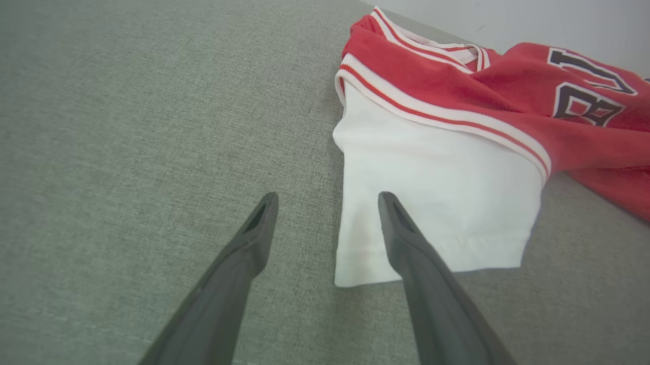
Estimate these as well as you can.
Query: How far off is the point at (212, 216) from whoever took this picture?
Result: roughly 0.120m
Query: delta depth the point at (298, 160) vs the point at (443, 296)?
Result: roughly 0.078m
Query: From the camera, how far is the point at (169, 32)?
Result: roughly 0.175m
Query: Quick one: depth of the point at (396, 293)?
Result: roughly 0.123m
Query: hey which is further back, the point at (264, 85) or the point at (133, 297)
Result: the point at (264, 85)
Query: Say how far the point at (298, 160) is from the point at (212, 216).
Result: roughly 0.056m
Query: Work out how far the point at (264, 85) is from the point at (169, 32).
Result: roughly 0.087m
